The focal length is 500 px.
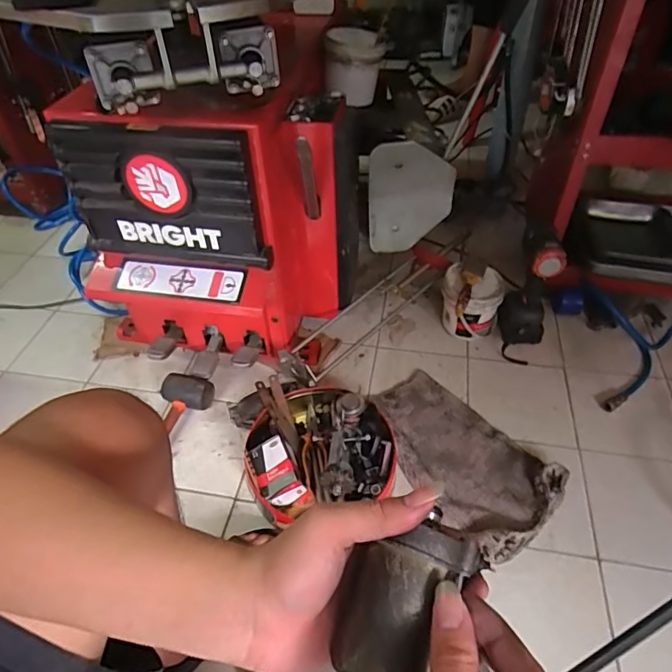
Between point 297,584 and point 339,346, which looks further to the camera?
point 339,346

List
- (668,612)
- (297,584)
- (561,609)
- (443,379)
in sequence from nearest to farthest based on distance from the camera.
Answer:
(668,612) < (297,584) < (561,609) < (443,379)

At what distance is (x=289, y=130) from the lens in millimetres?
820

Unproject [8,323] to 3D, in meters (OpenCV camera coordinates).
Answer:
(-0.781, -0.031, 1.194)

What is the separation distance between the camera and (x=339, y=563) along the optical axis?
10.39 inches

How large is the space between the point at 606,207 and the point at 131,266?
115.7cm

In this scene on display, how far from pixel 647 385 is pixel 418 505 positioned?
3.199 ft

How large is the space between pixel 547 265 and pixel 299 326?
0.524m

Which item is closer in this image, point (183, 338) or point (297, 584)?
point (297, 584)

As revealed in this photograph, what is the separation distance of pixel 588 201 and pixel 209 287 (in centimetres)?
100.3

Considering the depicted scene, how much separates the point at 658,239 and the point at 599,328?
334mm

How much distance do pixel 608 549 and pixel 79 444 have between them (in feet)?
2.632

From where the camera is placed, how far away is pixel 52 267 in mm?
1271

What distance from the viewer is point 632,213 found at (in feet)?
4.172

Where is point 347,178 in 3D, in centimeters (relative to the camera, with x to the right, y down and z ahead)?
(2.1, -28.6, 91.1)

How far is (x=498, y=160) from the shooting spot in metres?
1.380

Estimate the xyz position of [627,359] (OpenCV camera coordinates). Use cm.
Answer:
(61.4, 5.0, 105.6)

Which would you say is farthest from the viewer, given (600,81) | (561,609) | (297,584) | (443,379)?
(443,379)

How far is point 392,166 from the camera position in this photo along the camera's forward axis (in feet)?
3.030

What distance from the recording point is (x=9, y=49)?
3.299ft

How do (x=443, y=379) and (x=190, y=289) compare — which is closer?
(x=190, y=289)

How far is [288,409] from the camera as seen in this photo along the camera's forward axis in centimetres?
95.3

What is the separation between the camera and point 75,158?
778 millimetres
